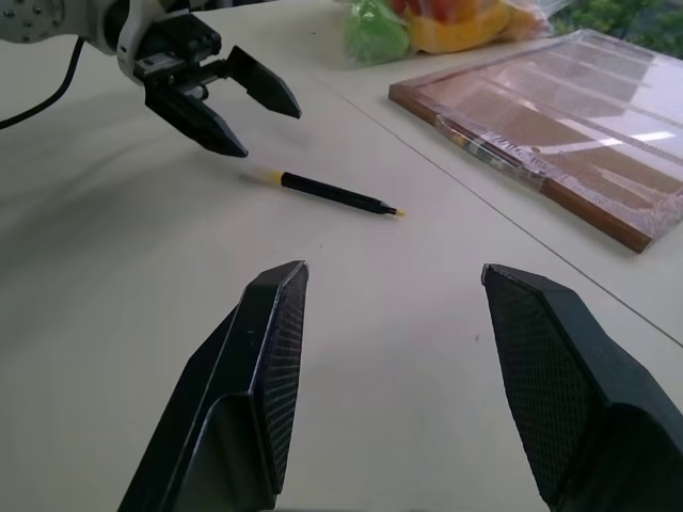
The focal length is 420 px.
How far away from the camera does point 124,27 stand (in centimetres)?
29.9

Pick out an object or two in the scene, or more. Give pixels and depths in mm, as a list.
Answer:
- marker [336,194]: 351 mm

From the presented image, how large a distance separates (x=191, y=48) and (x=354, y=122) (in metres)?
0.198

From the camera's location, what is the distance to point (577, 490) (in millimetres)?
64

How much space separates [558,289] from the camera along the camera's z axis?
0.076 m

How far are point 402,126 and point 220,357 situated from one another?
0.431 meters

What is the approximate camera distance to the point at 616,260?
1.060 ft

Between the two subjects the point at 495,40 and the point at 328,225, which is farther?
the point at 495,40

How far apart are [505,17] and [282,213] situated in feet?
1.493

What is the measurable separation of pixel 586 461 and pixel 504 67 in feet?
1.985

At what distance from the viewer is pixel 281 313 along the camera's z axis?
7.5cm

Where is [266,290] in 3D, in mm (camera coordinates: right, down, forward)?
(-13, 6, 78)

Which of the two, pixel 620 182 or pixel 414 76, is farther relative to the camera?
pixel 414 76

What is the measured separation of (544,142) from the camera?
1.394 feet

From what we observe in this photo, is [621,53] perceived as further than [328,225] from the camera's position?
Yes

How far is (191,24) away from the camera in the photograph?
322 mm

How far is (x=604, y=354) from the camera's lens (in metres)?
0.063

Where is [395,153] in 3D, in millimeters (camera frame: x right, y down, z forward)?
(58, -103, 421)
